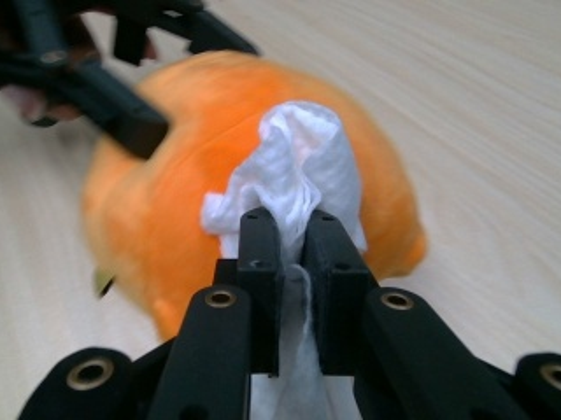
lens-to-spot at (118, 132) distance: 13.3cm
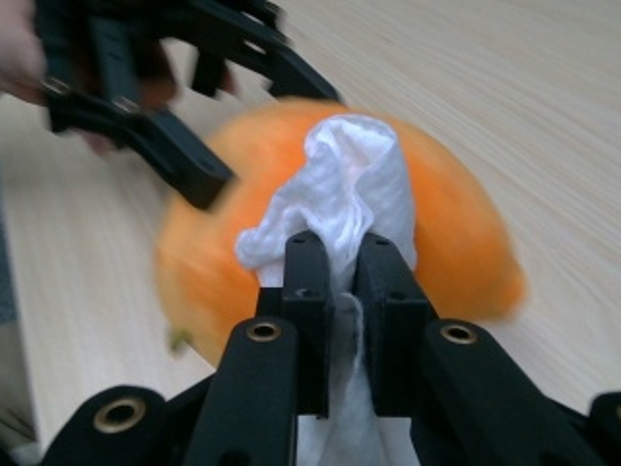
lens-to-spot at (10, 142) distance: 32.5cm
